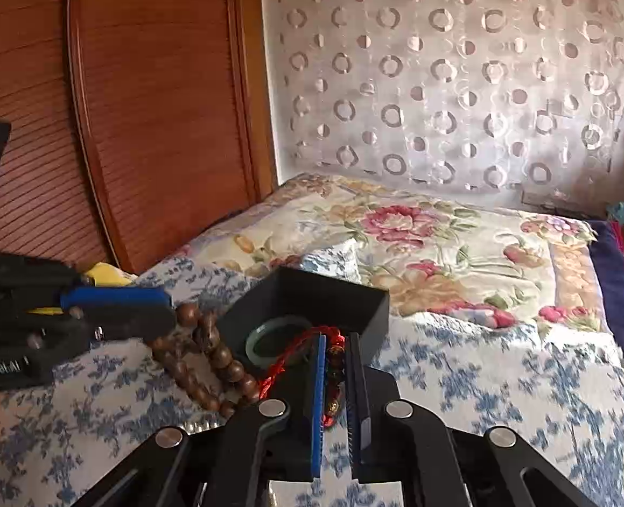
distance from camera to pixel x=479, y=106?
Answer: approx. 161.6 cm
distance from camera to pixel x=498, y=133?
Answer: approx. 163.6 cm
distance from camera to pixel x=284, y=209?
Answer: approx. 125.7 cm
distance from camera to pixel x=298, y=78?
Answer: approx. 206.3 cm
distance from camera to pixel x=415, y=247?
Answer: approx. 101.2 cm
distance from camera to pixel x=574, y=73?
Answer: approx. 119.8 cm
